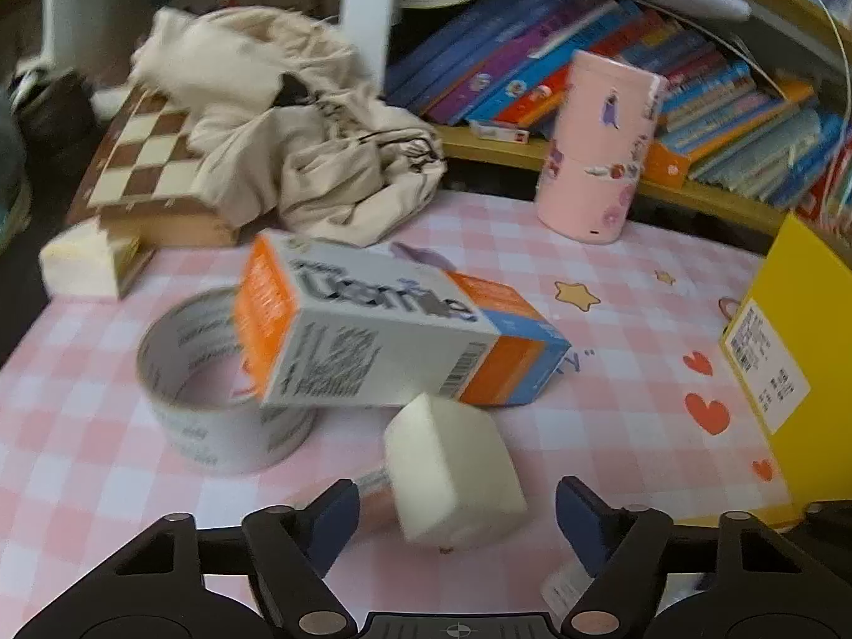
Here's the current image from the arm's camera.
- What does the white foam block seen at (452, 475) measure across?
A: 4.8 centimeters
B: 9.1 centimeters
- A
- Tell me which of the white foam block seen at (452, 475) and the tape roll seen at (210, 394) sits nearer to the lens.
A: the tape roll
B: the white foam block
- B
